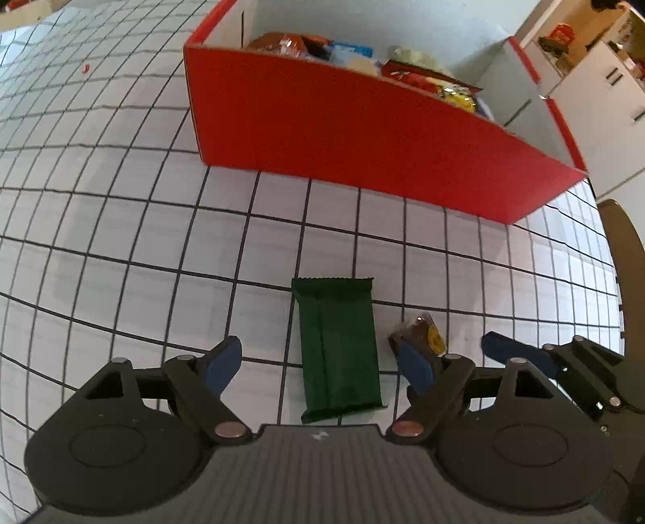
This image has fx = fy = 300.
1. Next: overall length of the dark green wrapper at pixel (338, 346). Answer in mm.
About 88 millimetres.
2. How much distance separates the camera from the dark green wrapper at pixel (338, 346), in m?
Approximately 0.182 metres.
